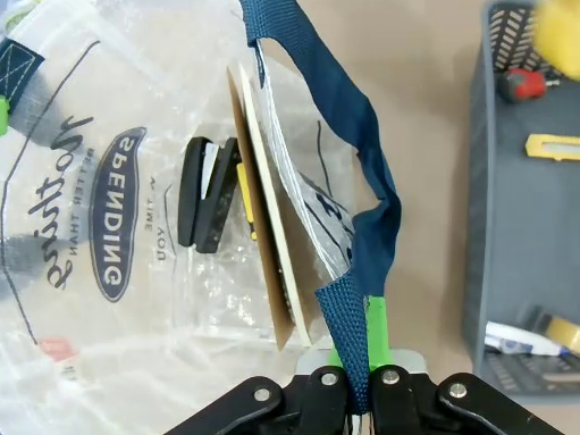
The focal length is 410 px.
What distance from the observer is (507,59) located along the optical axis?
1.061ft

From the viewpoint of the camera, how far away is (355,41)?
0.420 m

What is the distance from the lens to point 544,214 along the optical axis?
1.155 feet

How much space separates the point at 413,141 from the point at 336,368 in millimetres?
328

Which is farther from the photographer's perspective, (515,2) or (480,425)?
(515,2)

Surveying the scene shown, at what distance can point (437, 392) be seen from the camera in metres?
0.092

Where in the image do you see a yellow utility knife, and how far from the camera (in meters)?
(576, 149), 0.336 meters

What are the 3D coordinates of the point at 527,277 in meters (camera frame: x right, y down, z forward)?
(0.228, 0.059, 0.350)

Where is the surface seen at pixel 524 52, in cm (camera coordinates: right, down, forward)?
(20.5, -14.7, 30.2)

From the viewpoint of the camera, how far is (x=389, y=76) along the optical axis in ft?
1.334

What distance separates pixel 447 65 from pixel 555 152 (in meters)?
0.145

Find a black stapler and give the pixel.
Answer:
(208, 194)

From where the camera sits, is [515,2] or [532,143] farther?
[532,143]

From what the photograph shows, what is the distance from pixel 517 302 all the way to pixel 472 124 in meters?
0.178

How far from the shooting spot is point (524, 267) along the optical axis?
0.351 metres

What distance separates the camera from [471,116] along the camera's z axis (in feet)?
1.200

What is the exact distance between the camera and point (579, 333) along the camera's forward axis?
0.291 m

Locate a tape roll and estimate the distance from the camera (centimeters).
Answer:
[566, 333], 30.0 centimeters

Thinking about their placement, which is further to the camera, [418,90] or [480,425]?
[418,90]

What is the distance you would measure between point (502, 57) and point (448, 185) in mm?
135
